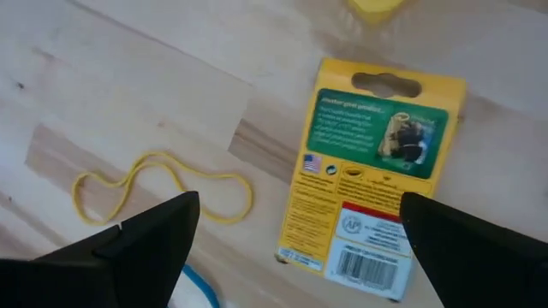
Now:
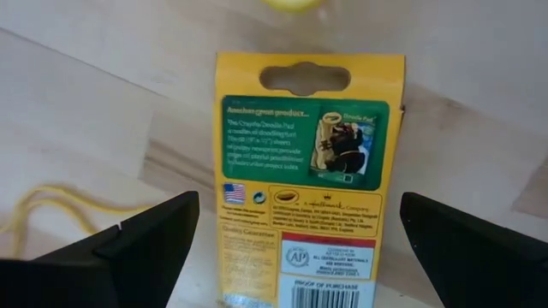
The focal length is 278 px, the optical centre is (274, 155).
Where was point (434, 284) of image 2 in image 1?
on the gripper
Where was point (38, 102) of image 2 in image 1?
[166, 86]
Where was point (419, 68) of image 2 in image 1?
[465, 82]
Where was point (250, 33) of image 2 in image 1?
[333, 48]
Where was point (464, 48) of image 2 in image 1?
[504, 68]
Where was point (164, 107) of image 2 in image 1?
[259, 97]
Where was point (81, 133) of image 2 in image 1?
[192, 112]
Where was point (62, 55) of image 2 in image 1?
[192, 54]
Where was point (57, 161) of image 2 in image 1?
[169, 131]
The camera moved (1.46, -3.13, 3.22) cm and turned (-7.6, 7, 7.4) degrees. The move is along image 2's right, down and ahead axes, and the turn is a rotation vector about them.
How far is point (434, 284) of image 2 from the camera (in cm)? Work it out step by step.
Same point in image 1: it moves with the camera, so can't triangulate
Estimated depth: about 8.8 cm
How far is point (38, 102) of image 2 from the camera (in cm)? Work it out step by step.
Same point in image 1: (166, 86)
Lens distortion: small
Without the rotation = (166, 86) rotated by (7.6, -7, -7.4) degrees = (108, 58)
Parallax in x = 108 - 38 = 70 px
Pixels from centre = 108 - 274 = -166 px
Depth = (focal length * move right - pixels from centre * move ahead) / parallax = (278 * 1.46 - (-166) * 3.22) / 70 = (405.88 - (-534.52)) / 70 = 940.4 / 70 = 13.4 cm
